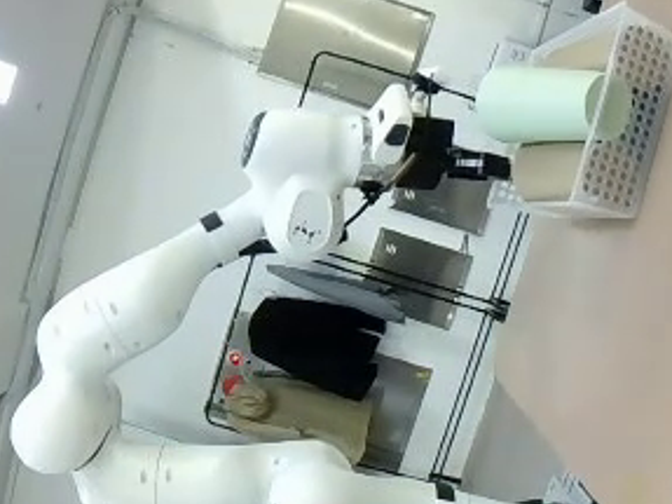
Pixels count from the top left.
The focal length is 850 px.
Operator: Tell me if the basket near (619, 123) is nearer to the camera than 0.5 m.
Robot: No
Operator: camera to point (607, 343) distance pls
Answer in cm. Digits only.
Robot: 75.7
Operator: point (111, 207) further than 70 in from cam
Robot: Yes
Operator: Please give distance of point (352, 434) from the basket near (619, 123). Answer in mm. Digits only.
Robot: 3455
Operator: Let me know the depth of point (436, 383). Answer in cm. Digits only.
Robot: 428.9
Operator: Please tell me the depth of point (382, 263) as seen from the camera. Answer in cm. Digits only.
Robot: 426.6
